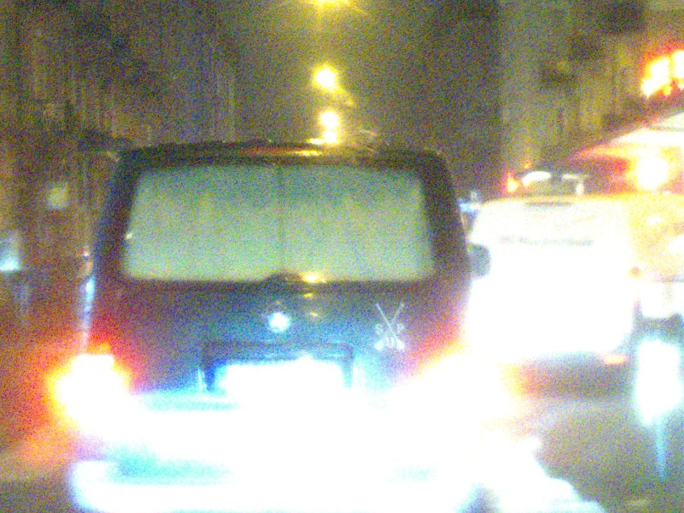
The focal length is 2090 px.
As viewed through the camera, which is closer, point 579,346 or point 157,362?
point 157,362

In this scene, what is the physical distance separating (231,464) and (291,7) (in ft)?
6.27

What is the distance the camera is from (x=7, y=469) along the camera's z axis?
13.6m

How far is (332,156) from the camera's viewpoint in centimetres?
881

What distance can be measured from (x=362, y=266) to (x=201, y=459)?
1040 mm

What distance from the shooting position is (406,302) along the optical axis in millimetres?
8702

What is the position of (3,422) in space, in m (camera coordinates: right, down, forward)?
(-2.70, 1.31, 16.66)

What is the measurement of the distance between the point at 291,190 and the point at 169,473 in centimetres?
128

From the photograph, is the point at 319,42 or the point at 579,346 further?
the point at 579,346

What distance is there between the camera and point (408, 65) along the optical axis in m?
8.72

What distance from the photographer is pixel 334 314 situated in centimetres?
870

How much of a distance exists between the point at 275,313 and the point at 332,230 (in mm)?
442

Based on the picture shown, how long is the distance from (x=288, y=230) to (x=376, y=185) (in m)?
0.42

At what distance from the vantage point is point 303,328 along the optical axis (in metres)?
8.71

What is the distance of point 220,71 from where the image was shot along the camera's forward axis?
8.80 m

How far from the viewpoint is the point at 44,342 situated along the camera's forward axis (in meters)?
8.96

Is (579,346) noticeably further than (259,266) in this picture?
Yes

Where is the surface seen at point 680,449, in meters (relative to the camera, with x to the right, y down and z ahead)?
(2.00, 1.13, 12.39)

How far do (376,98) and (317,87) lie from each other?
0.35 meters

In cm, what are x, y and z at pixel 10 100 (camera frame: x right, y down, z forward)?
(-793, -370, 5012)

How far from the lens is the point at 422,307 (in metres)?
8.78
